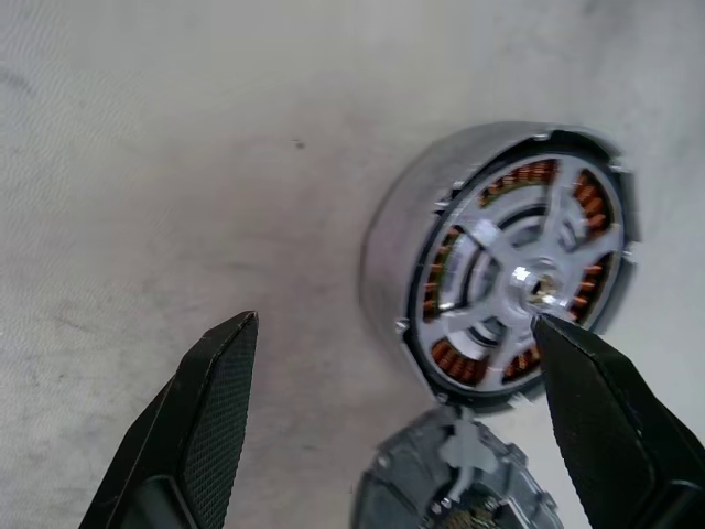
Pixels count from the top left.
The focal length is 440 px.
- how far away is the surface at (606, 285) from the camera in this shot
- 15.3 centimetres.
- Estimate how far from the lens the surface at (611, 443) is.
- 7.1 centimetres.
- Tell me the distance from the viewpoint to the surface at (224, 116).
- 10.9 centimetres.
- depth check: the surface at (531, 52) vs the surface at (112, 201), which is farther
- The surface at (531, 52).
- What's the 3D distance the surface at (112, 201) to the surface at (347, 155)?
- 6.3 centimetres.
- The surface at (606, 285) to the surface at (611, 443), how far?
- 9.7 centimetres.
